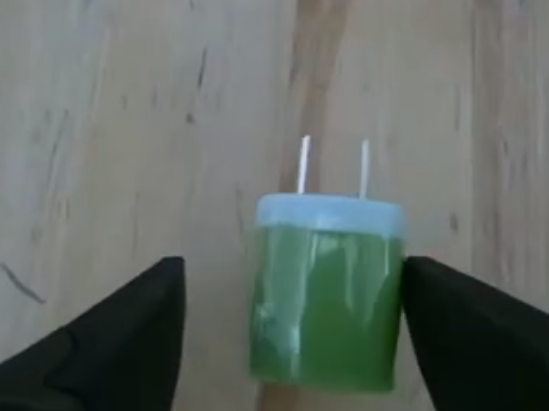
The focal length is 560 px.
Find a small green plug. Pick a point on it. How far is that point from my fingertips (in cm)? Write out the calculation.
Where the fingertips would meet: pixel (291, 275), depth: about 11.0 cm
Small green plug: pixel (326, 300), depth: about 9.6 cm
Ahead = object depth - fingertip depth = 9.6 - 11.0 = -1.4 cm
Right of the fingertips: about 0.5 cm
Down from the fingertips: about 0.2 cm
Straight-line distance = sqrt(ahead^2 + right^2 + down^2) = sqrt((-1.4)^2 + 0.5^2 + 0.2^2) = 1.5 cm
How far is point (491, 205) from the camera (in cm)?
13.2
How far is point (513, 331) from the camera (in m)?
0.073
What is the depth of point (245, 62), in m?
0.140
